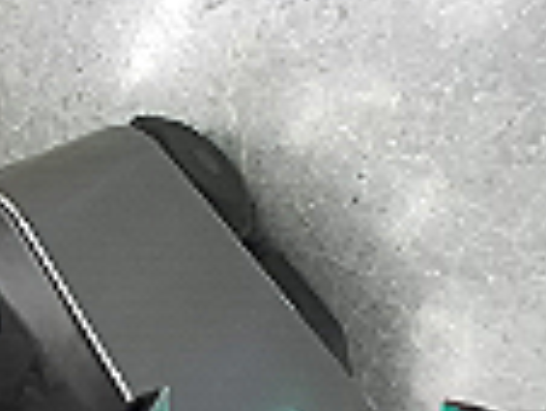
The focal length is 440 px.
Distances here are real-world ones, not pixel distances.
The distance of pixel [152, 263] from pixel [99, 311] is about 42 mm.
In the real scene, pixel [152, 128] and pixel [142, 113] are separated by 113 mm, point to point.
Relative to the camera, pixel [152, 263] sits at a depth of 219 mm.
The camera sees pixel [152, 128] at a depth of 367 mm.
